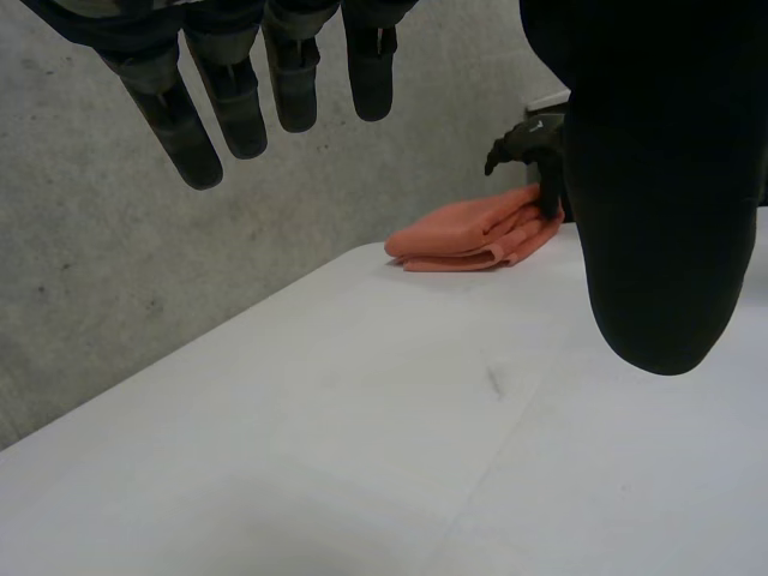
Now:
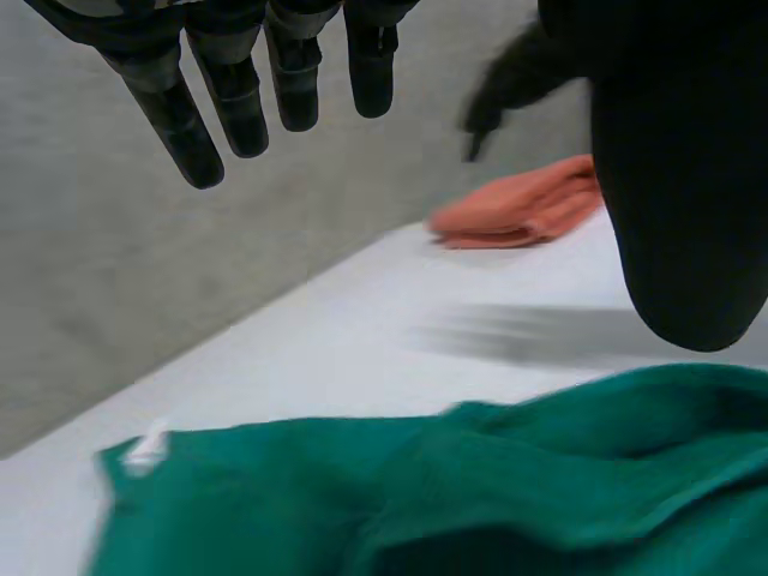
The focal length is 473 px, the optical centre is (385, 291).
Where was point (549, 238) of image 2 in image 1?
[510, 263]
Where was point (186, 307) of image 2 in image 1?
[126, 329]
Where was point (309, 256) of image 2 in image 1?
[259, 276]
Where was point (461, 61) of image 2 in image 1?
[413, 88]
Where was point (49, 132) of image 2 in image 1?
out of view
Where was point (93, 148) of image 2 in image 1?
[23, 152]
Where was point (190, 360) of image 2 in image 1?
[129, 387]
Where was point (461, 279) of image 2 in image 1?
[423, 302]
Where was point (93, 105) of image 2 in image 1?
[25, 105]
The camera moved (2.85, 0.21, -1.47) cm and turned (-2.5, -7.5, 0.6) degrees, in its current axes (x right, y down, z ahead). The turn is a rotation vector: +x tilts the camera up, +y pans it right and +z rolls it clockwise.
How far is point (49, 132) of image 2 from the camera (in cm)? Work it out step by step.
Match in image 1: out of view, so can't triangulate
Depth ≈ 58.3 cm
